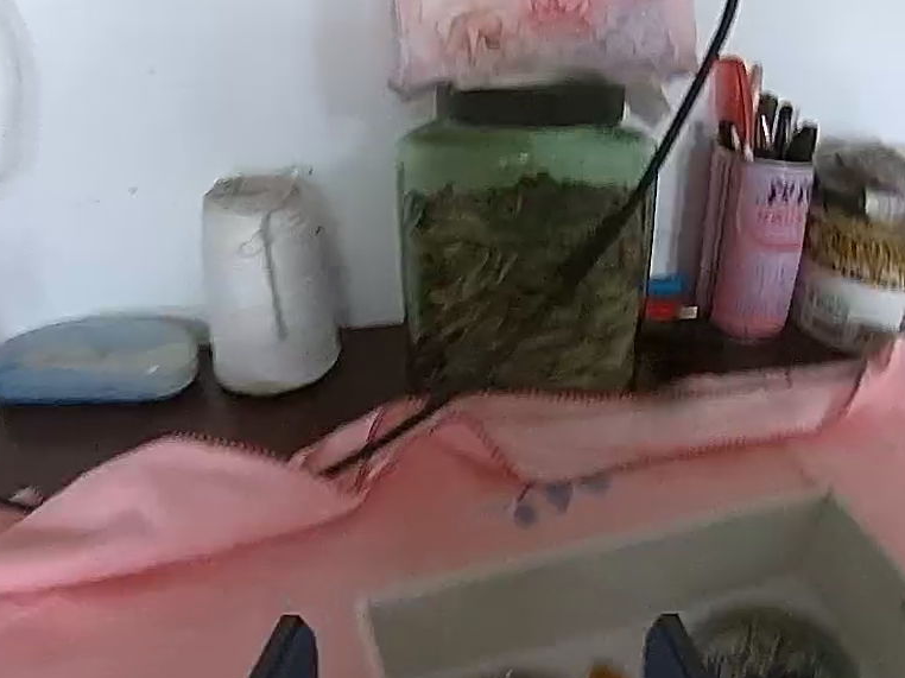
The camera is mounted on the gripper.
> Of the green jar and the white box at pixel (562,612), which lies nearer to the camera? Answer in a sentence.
The closer one is the white box.
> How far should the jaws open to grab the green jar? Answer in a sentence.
It measures about 11.3 cm.
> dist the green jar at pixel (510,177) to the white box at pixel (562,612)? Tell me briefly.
Just about 17.8 cm.
